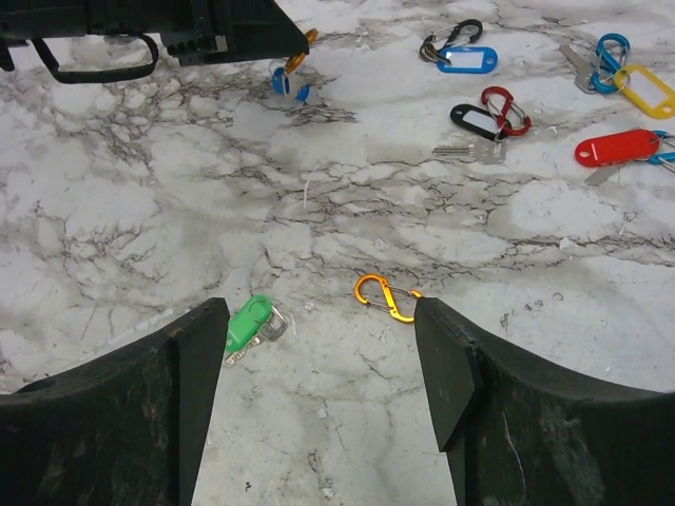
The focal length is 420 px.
To make the orange clip at column 387, row 289's bounding box enclose the green-tagged key at column 249, row 329 as well, do you extend it on the left or right side?
left
Discarding the one that sits higher in the picture, which of the green-tagged key at column 249, row 329 or the red clip at column 496, row 90 is kept?
the green-tagged key
If the arms must not cross, with one working from the image's left and the other from its right, which object goes to the right arm, the orange clip at column 387, row 289 or the green-tagged key at column 249, row 329?
the orange clip
Suppose the photo is turned upside down. Does the green-tagged key at column 249, row 329 end up nearer the top than the red clip at column 496, row 90?
yes
If you ran np.fliplr on the photo, which side would the red clip at column 496, row 90 appear on, right or left?
left
